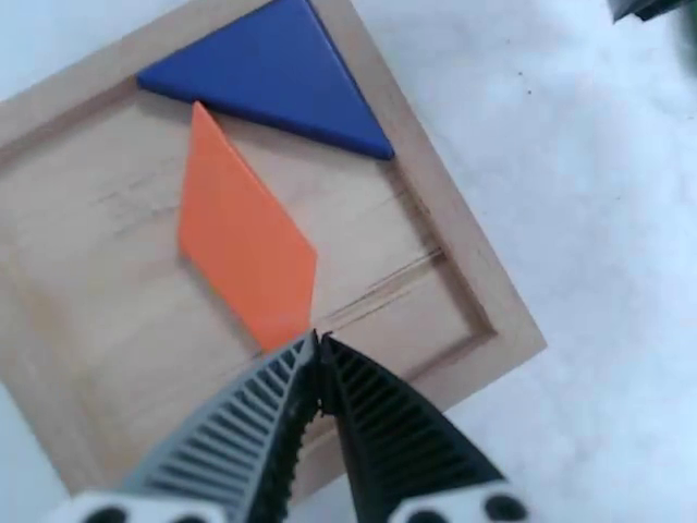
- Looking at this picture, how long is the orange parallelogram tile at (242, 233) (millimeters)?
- approximately 51 mm
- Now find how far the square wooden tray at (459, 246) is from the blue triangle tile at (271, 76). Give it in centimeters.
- approximately 6.5 cm
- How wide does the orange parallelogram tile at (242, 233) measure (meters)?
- approximately 0.027 m
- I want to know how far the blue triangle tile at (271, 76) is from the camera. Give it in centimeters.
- approximately 12.4 cm
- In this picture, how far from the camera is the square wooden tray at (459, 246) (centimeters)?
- approximately 13.1 cm
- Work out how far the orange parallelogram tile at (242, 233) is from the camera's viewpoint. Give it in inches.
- approximately 4.9 in
